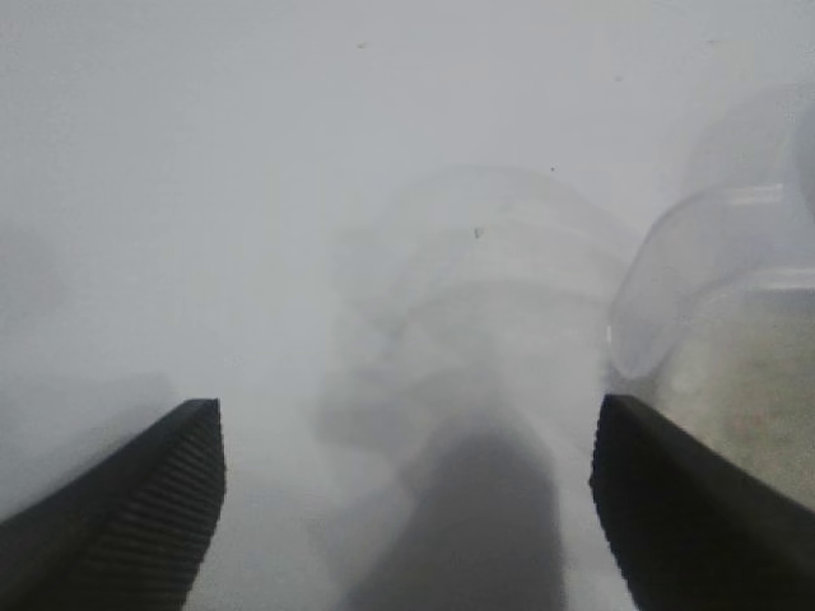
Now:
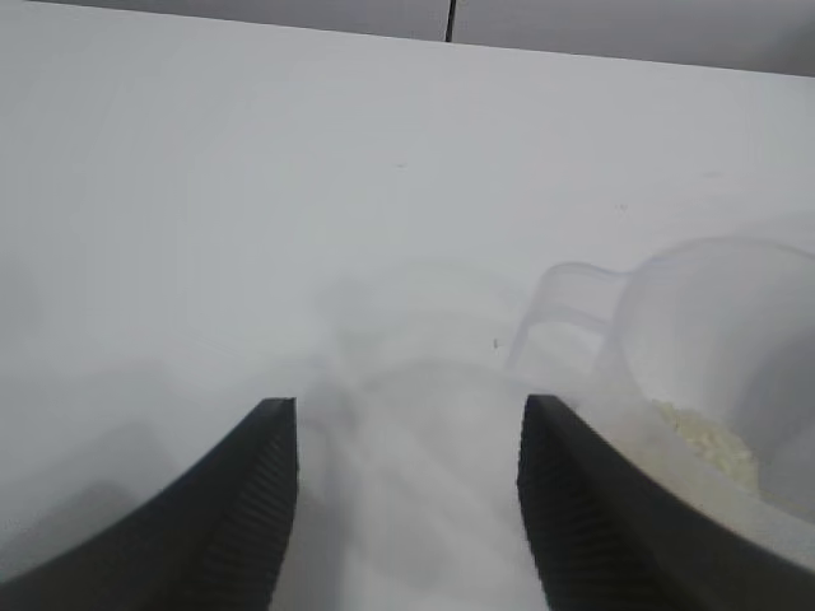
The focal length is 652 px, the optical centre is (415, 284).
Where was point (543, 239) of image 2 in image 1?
[530, 118]
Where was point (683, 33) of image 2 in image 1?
out of view
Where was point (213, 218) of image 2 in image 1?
[137, 110]
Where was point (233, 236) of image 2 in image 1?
[162, 129]
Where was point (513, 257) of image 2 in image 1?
[496, 139]
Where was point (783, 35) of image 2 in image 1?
out of view
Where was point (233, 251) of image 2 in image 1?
[162, 146]
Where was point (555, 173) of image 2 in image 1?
[542, 47]
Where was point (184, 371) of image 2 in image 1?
[103, 284]
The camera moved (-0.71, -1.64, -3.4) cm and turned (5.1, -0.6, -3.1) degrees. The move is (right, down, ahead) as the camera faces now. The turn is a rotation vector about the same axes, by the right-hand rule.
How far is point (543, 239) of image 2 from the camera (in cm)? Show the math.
In image 1: (530, 118)
Lens distortion: small
Without the rotation = (530, 118) rotated by (-5.1, 0.6, 3.1) degrees = (542, 185)
Disparity in y = 185 - 239 = -54 px
Pixels from centre = 185 - 284 = -99 px
Depth = (focal length × move down - pixels from centre × move ahead) / disparity = (652 × (-1.64) - (-99) × (-3.4)) / (-54) = (-1069.28 - 336.6) / (-54) = -1405.88 / (-54) = 26.0 cm
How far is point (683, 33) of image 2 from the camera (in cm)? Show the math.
In image 1: out of view, so can't triangulate
Depth ≈ 43.3 cm
